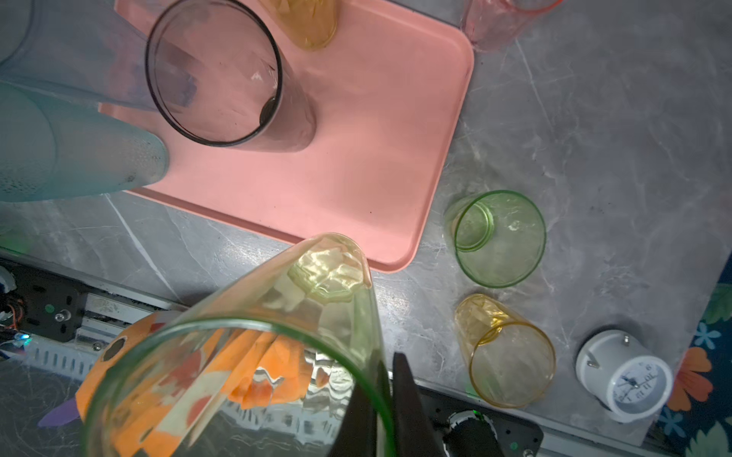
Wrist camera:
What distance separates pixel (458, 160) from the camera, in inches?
12.2

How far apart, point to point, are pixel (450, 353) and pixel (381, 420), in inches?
12.1

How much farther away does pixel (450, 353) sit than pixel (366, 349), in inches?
10.3

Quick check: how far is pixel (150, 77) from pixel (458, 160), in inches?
11.2

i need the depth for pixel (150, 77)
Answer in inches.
6.2

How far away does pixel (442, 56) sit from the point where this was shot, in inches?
11.6

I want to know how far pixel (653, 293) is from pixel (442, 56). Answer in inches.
15.4

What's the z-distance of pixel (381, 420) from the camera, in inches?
2.8

